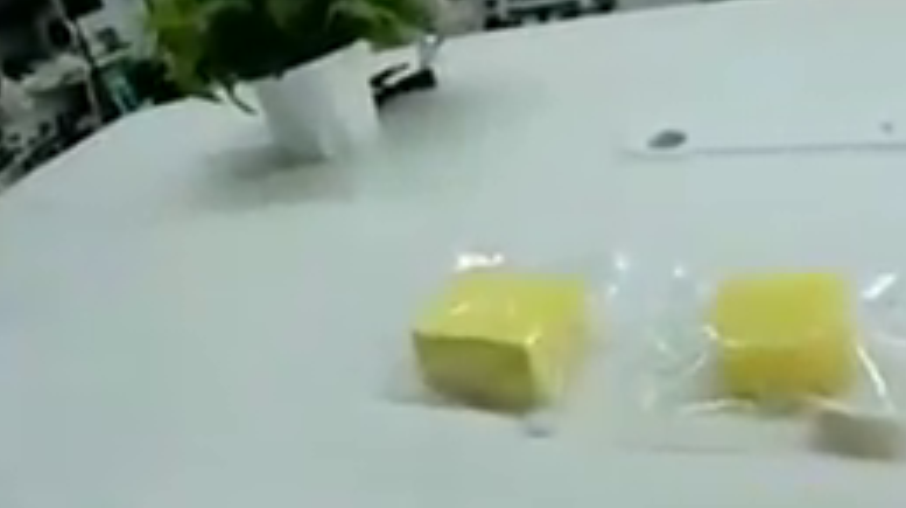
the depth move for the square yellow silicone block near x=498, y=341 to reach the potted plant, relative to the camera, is farther
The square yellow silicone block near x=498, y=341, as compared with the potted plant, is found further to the right in the image.
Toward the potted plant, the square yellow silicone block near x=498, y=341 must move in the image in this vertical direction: up.
